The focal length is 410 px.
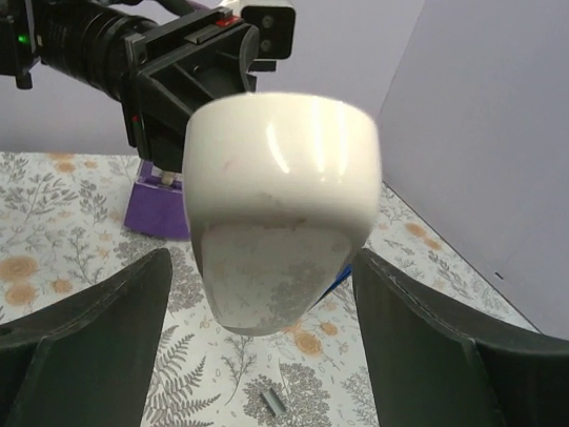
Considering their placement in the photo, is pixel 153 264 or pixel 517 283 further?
pixel 517 283

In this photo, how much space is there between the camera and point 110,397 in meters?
0.093

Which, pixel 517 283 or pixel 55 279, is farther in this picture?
pixel 517 283

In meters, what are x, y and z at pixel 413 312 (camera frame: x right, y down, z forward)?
(0.028, 0.022, 0.092)

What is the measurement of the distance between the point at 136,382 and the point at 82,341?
3.9cm

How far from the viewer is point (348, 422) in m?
0.402

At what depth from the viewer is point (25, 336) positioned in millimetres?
69

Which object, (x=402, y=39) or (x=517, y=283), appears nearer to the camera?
(x=517, y=283)

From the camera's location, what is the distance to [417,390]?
9.1cm

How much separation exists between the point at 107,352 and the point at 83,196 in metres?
0.538

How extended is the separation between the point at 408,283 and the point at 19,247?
490 mm

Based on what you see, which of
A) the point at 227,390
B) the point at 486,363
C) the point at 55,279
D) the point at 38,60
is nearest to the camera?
the point at 486,363

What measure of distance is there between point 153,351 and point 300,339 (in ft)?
1.177

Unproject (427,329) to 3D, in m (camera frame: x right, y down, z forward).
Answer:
(0.029, 0.023, 0.085)

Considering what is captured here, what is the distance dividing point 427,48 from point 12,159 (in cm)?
75.0

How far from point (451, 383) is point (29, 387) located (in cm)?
6.9

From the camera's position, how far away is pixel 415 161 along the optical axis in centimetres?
83.6

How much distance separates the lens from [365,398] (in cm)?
43.0

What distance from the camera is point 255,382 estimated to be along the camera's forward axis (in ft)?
1.342

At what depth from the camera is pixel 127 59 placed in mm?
211

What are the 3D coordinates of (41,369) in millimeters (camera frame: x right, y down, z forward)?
(-39, 25, 64)

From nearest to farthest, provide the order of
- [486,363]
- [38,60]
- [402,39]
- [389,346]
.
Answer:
[486,363], [389,346], [38,60], [402,39]

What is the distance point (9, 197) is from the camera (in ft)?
1.717
